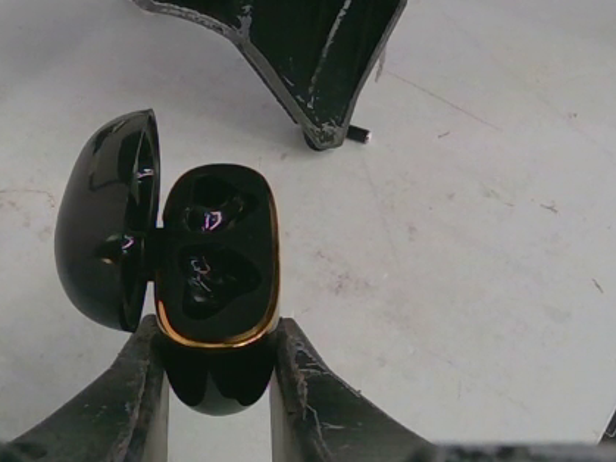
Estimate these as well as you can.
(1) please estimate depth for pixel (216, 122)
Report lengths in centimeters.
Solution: Around 30.9 centimeters.
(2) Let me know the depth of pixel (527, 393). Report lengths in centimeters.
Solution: Around 23.9 centimeters.
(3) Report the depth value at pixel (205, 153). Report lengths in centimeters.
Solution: Around 29.7 centimeters.
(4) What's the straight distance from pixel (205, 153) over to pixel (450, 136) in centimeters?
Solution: Around 11.6 centimeters.
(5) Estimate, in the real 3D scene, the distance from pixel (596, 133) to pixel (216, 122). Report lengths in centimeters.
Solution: Around 17.8 centimeters.
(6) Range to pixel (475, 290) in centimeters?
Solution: Around 26.2 centimeters.
